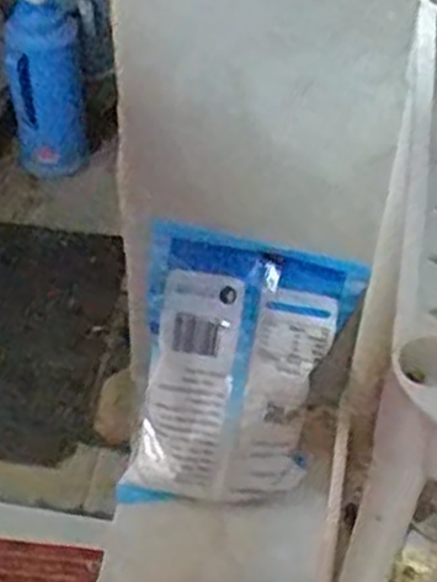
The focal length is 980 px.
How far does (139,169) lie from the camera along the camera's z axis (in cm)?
52.1

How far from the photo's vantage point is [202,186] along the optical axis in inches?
20.39

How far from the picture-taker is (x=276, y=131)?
0.480 m

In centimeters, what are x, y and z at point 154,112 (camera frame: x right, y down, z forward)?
(-3.1, -8.7, 49.3)

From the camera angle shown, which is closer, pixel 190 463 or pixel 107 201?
pixel 190 463

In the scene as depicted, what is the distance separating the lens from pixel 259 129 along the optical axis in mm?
479

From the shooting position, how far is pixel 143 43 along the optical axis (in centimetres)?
46.2

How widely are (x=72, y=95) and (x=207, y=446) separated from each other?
1.354m

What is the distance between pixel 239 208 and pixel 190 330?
7.9 centimetres

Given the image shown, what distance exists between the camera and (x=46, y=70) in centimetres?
179.3

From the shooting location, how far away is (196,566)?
1.812 feet

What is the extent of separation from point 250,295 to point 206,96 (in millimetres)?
123

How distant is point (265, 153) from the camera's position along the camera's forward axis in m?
0.489

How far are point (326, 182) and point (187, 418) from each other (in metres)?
0.155

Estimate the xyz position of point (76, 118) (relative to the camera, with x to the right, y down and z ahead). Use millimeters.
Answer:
(-258, -312, 1825)

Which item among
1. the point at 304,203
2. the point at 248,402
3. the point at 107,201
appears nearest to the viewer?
the point at 304,203

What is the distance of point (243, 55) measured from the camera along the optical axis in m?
0.462

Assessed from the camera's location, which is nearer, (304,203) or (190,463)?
(304,203)

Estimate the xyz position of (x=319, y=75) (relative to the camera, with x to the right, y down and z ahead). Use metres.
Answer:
(0.047, -0.098, 0.460)

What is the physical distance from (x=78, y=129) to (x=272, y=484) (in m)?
1.343

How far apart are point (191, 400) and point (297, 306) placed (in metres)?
0.079

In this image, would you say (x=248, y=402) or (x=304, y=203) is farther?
(x=248, y=402)

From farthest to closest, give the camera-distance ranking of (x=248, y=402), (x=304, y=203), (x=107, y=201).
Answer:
(x=107, y=201)
(x=248, y=402)
(x=304, y=203)
